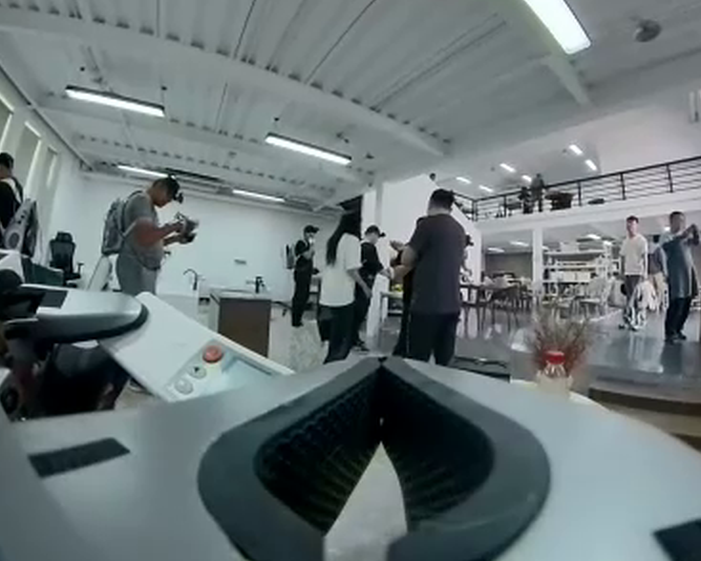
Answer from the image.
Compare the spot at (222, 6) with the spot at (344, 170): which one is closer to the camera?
The spot at (222, 6)

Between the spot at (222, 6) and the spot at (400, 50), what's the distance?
~136 centimeters

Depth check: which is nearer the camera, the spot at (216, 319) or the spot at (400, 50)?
The spot at (400, 50)

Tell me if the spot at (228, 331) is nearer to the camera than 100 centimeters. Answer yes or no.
No

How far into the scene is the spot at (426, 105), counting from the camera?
~250 centimeters

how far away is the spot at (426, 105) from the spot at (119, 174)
~558 centimeters

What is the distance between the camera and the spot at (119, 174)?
~455 centimeters

